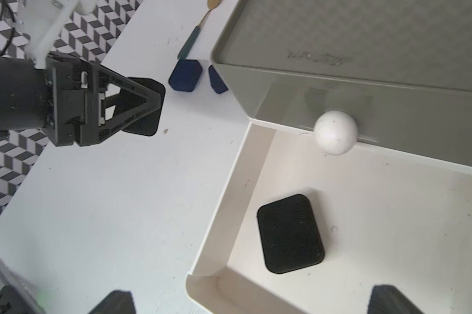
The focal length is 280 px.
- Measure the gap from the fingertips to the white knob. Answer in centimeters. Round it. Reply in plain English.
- Approximately 12 cm.
